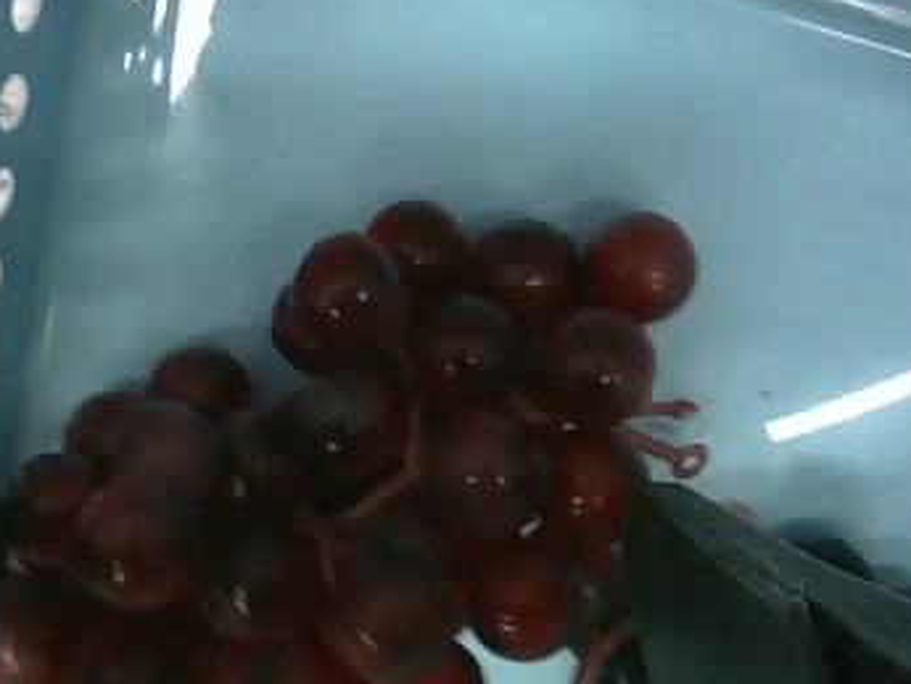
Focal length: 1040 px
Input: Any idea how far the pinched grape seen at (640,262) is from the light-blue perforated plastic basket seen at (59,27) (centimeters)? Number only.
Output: 10.0
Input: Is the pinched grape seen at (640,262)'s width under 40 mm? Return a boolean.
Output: true
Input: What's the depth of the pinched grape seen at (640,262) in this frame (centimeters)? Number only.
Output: 15.9
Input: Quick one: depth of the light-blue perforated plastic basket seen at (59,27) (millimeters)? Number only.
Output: 167
